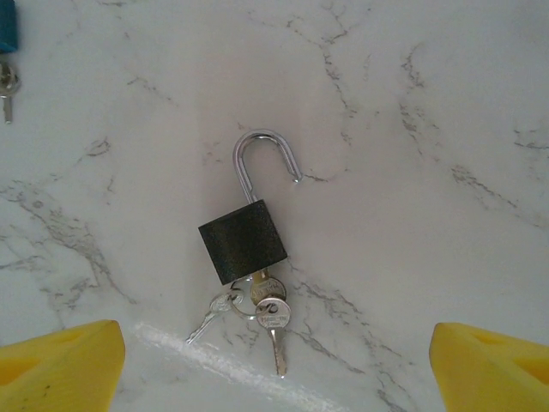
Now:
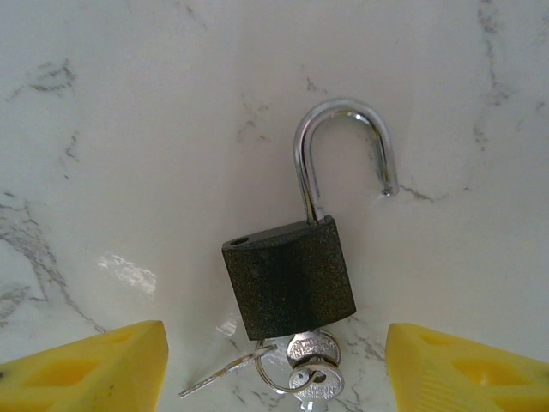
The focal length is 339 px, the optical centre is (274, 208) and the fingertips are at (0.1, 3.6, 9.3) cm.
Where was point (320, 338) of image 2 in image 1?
[270, 281]
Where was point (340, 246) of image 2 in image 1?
[269, 215]
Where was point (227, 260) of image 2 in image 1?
[202, 233]
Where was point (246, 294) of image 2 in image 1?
[215, 253]
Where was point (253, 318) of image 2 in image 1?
[222, 268]
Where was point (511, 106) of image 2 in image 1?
[360, 116]
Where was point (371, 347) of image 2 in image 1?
[310, 288]
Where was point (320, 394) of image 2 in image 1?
[277, 323]
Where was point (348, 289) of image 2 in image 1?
[279, 242]
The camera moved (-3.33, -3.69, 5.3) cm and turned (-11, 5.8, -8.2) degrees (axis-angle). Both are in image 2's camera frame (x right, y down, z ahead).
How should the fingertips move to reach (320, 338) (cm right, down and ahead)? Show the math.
Match in image 1: (270, 281)
Lens distortion: small
Corrected for the turn = (270, 281) rotated by (11, -5.8, 8.2) degrees = (230, 212)
Parallax in y = 212 − 338 = -126 px
Pixels from centre = 212 − 208 = 4 px
Depth = (focal length × move down − pixels from centre × move ahead) / parallax = (339 × (-3.69) − 4 × 5.3) / (-126) = (-1250.91 − 21.2) / (-126) = -1272.11 / (-126) = 10.1 cm
Right of the camera = (x − centre x) × depth / focal length = (320 − 274) × 10.1 / 339 = 1.4 cm
Down from the camera = (y − centre y) × depth / focal length = (338 − 208) × 10.1 / 339 = 3.9 cm
Offset = (right, down, depth) − fingertips = (1.4, 3.9, 10.1) − (0.1, 3.6, 9.3) = (1.3, 0.3, 0.8) cm
Is that point where the fingertips would close? maybe
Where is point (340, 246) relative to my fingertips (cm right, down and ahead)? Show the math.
Match in image 1: (269, 215)
Lens distortion: small
Corrected for the turn = (269, 215) rotated by (11, -5.8, 8.2) degrees = (238, 146)
Parallax in x = 238 − 340 = -102 px
Pixels from centre = 238 − 274 = -36 px
Depth = (focal length × move right − pixels from centre × move ahead) / parallax = (339 × (-3.33) − (-36) × 5.3) / (-102) = (-1128.87 − (-190.8)) / (-102) = -938.07 / (-102) = 9.2 cm
Right of the camera = (x − centre x) × depth / focal length = (340 − 274) × 9.2 / 339 = 1.8 cm
Down from the camera = (y − centre y) × depth / focal length = (246 − 208) × 9.2 / 339 = 1.0 cm
Offset = (right, down, depth) − fingertips = (1.8, 1.0, 9.2) − (0.1, 3.6, 9.3) = (1.7, -2.6, -0.1) cm
Is that point where the fingertips would close? no
